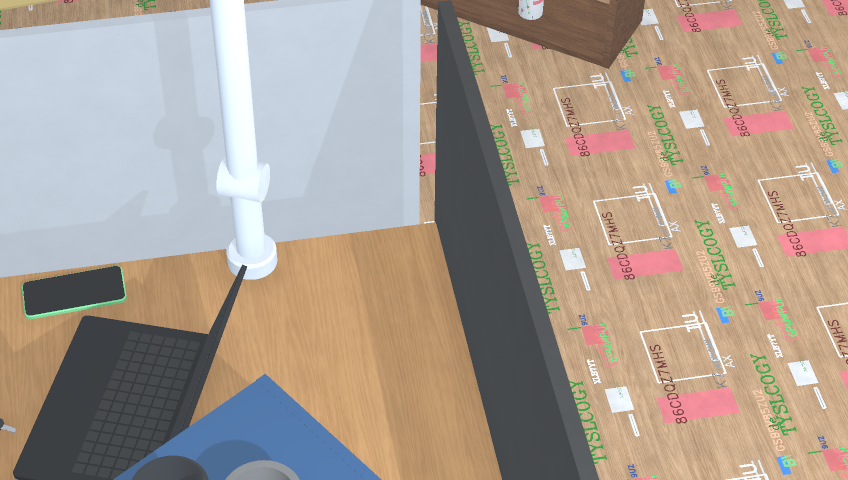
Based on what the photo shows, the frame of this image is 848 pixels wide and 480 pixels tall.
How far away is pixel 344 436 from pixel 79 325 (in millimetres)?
457

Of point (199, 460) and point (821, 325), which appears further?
point (821, 325)

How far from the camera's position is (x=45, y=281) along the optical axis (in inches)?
97.21

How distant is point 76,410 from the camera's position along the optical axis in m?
2.29

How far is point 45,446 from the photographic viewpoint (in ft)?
7.38

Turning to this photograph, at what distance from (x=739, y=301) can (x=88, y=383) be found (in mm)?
1549

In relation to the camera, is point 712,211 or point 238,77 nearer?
point 238,77

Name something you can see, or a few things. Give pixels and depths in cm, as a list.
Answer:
- laptop (119,396): 231.0 cm

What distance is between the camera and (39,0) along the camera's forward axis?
4.01 metres

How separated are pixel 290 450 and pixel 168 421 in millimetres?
439

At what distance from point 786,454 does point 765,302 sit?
392mm

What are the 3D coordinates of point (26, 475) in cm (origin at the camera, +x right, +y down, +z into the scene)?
(-56.1, 33.3, 221.5)

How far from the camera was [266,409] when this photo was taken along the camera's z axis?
6.356 ft

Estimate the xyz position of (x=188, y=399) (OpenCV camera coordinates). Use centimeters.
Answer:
(-32.7, 22.2, 217.9)

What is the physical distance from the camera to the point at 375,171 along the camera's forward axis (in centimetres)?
282.8

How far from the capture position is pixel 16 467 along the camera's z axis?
7.298 feet

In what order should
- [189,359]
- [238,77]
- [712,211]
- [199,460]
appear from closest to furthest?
[199,460]
[238,77]
[189,359]
[712,211]

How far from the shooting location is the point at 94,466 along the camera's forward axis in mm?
2225
